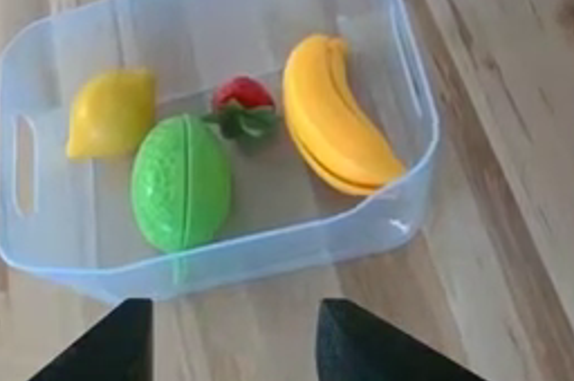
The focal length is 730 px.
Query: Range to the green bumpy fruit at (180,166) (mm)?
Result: 345 millimeters
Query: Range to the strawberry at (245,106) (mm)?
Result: 385 millimeters
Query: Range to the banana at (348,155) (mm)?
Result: 329 millimeters
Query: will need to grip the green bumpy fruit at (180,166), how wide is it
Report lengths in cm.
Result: 4.9 centimeters
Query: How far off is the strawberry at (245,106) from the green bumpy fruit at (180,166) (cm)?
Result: 6.3 centimeters
